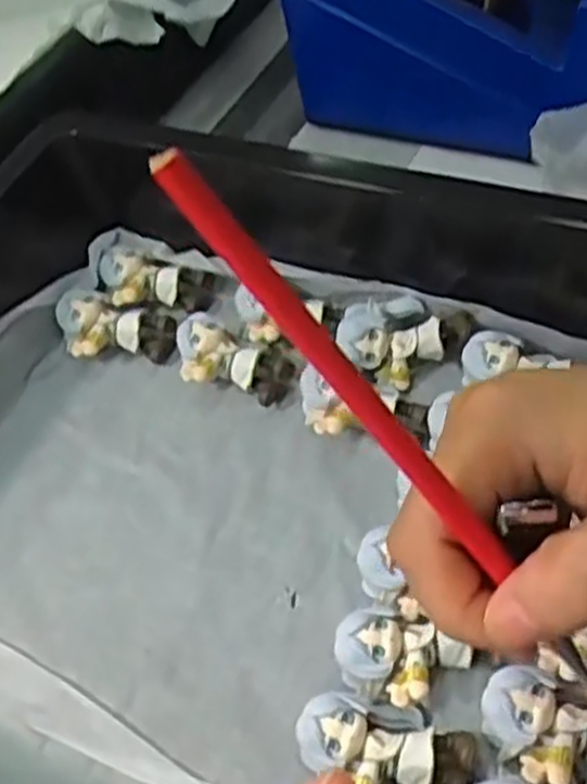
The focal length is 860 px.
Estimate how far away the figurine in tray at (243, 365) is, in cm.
42.5
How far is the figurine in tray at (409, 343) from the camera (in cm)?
41.8
